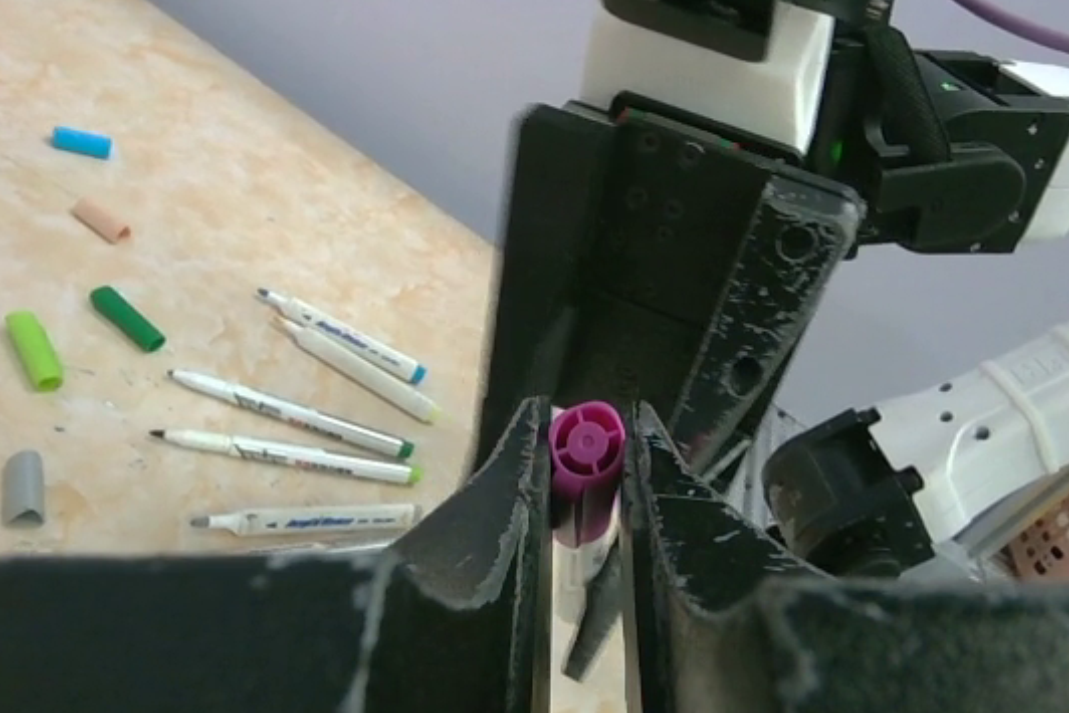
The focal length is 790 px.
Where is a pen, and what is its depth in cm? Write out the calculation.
Location: (258, 400)
Endpoints: (168, 371), (410, 453)
Apparent size = √((410 − 168)² + (453 − 371)²) = 256 px
Actual size ≈ 12.9 cm
Depth = focal length × actual size / apparent size = 790 × 12.9 / 256 = 39.8 cm
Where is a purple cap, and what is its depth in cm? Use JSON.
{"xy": [587, 434], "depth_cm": 12.7}
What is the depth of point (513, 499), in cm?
9.6
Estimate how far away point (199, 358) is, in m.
0.413
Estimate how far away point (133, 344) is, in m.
0.395
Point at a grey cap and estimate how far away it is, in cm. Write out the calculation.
Location: (25, 474)
Endpoints: (23, 450), (23, 527)
Apparent size = 527 − 450 = 77 px
Actual size ≈ 3.0 cm
Depth = focal length × actual size / apparent size = 790 × 3.0 / 77 = 30.8 cm
